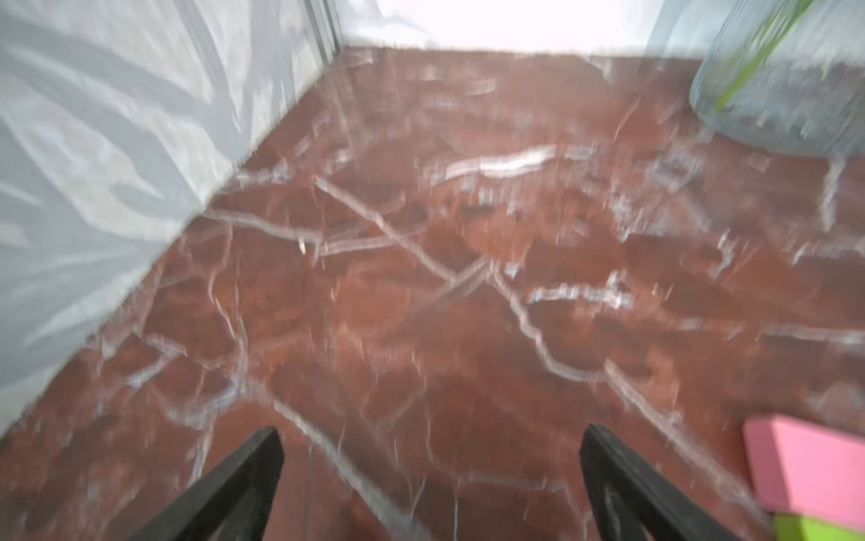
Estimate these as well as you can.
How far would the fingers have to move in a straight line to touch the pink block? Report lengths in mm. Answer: About 126 mm from the pink block.
